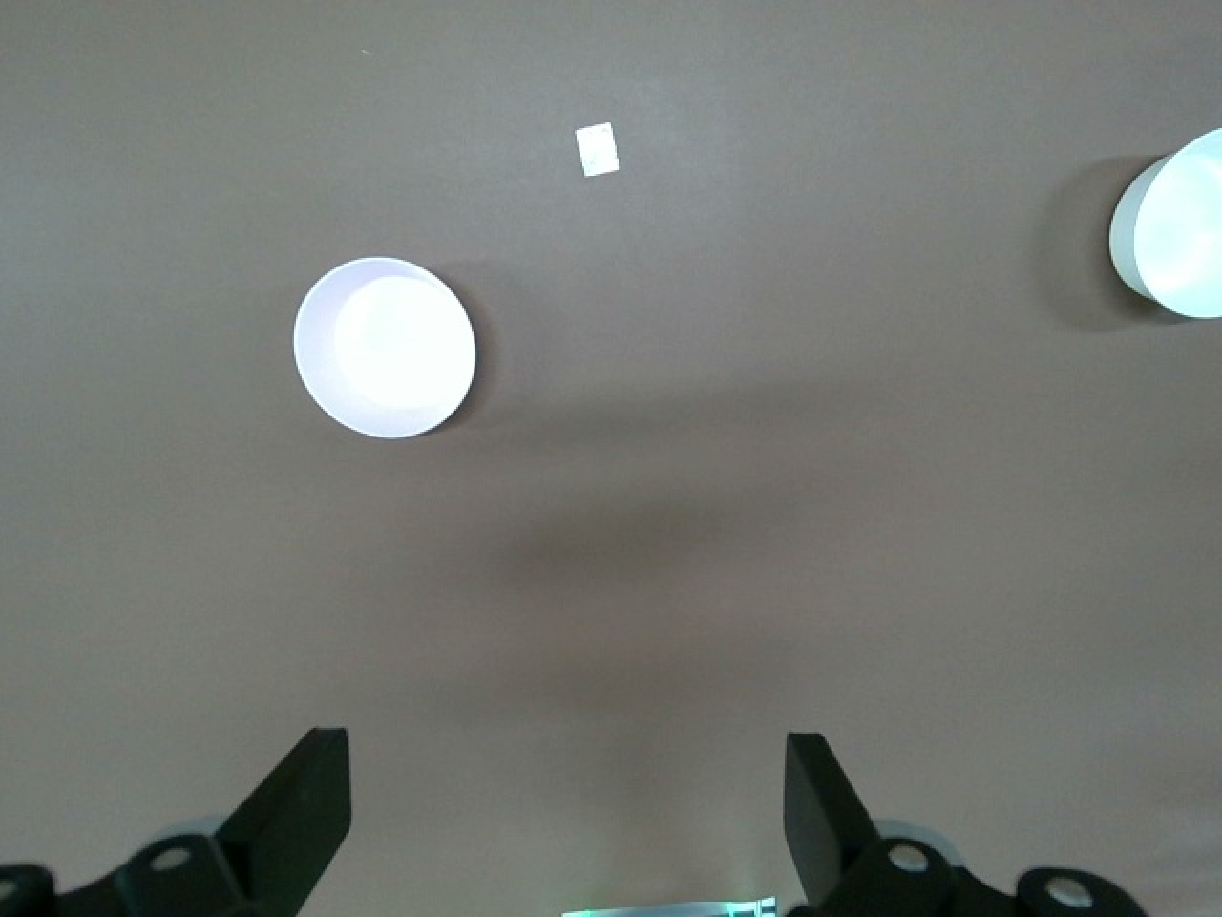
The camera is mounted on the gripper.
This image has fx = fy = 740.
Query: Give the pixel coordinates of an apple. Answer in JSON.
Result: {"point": null}
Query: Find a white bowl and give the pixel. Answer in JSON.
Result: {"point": [1175, 224]}
